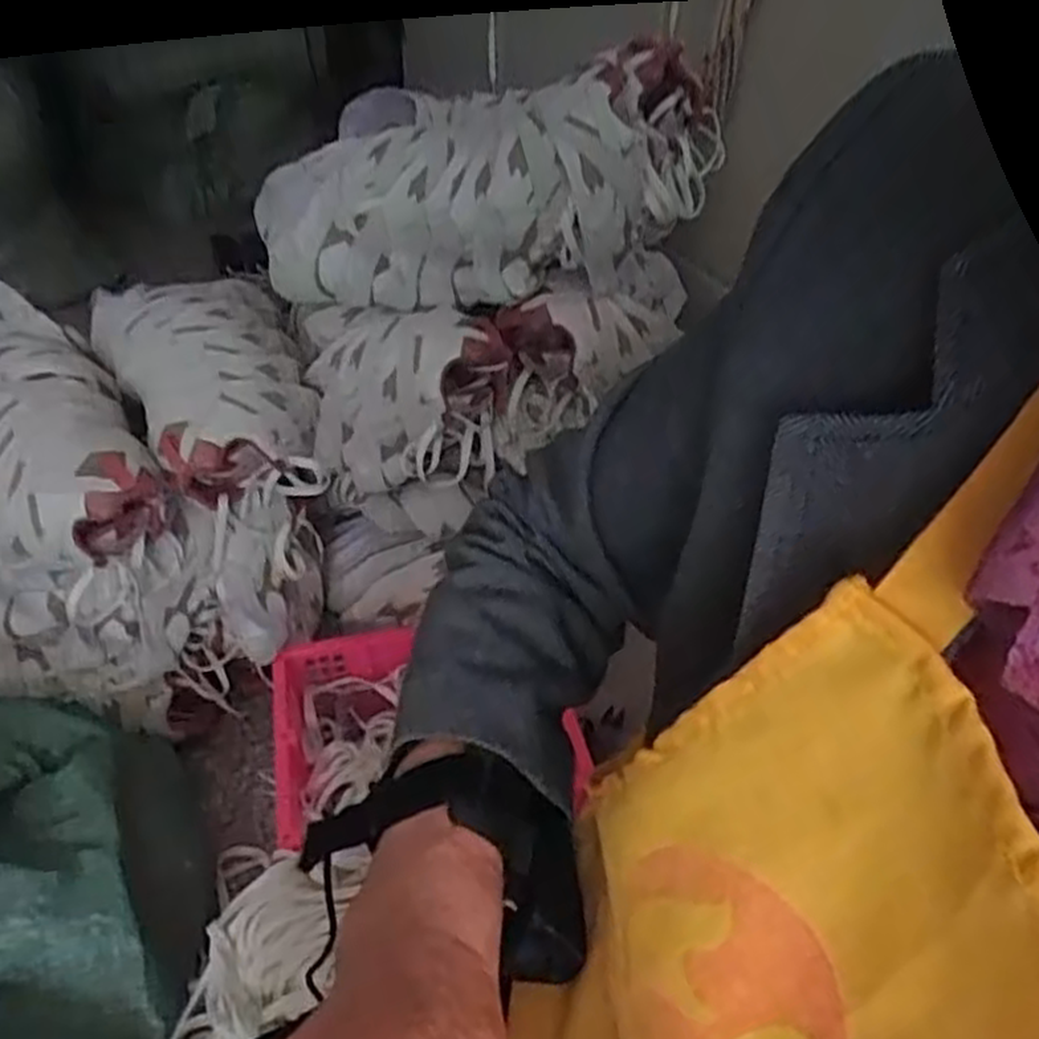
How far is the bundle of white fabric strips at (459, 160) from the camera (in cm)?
74.0
